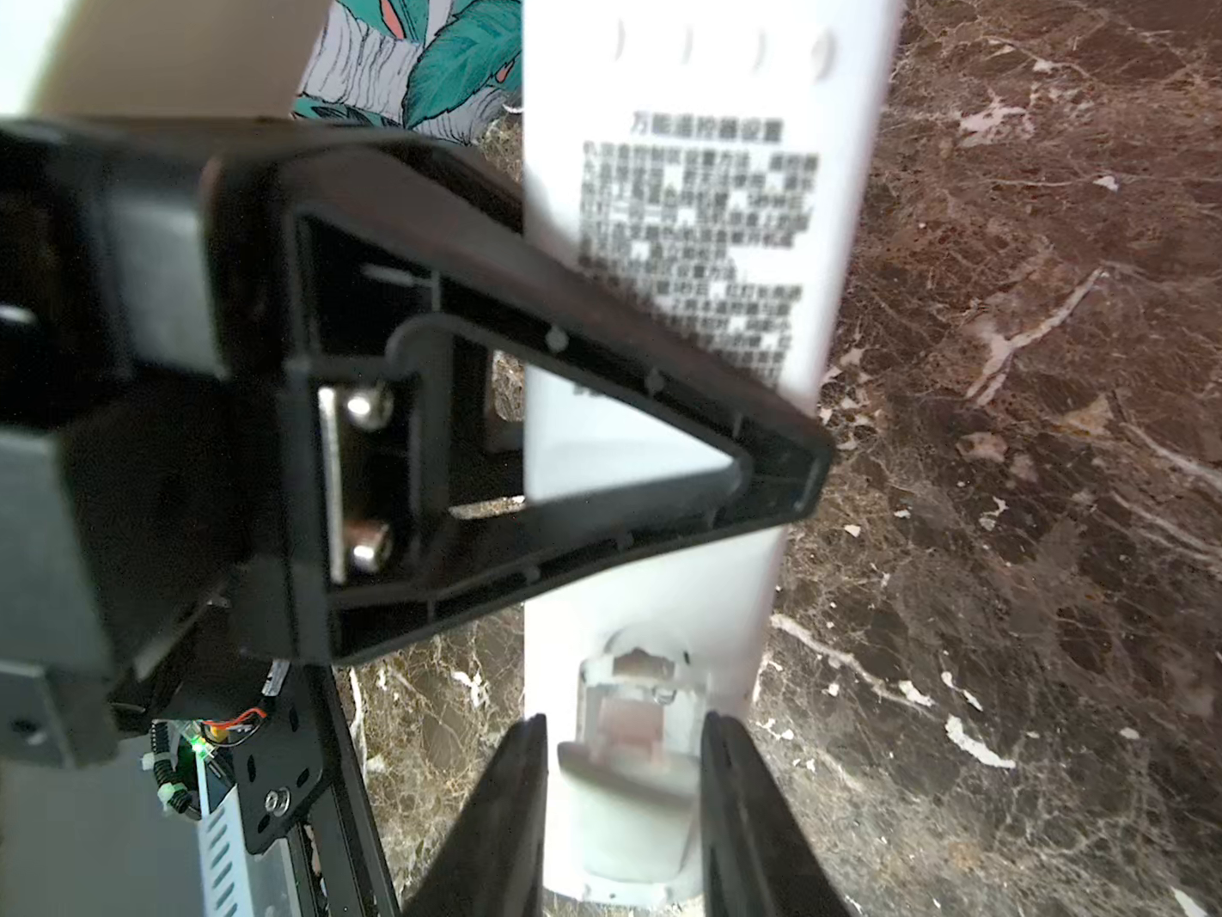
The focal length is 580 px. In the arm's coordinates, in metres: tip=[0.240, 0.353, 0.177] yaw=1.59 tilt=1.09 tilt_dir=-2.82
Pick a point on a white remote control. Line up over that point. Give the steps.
White remote control: pixel (707, 48)
Spot straight below the gripper: (825, 771)
Gap right in the picture ~ 0.043 m, after correcting for the viewing angle (in raw pixels, the point is left of the landing spot)
Gap up in the picture ~ 0.070 m
Picture right, in the arm's axes = (cos(yaw), sin(yaw)) = (cos(1.59), sin(1.59)) = (-0.019, 1.000)
Picture up, in the arm's axes = (-sin(yaw), cos(yaw)) = (-1.000, -0.019)
Move = gap right * picture right + gap up * picture up = 0.043 * (-0.019, 1.000) + 0.070 * (-1.000, -0.019) = (-0.071, 0.042) m
Goal = tip + move = (0.240, 0.353) + (-0.071, 0.042) = (0.169, 0.395) m
Length of the move = sqrt((-0.071)**2 + 0.042**2) = 0.082 m
Lined up already (within 0.02 m)? 0.082 >= 0.02, so no
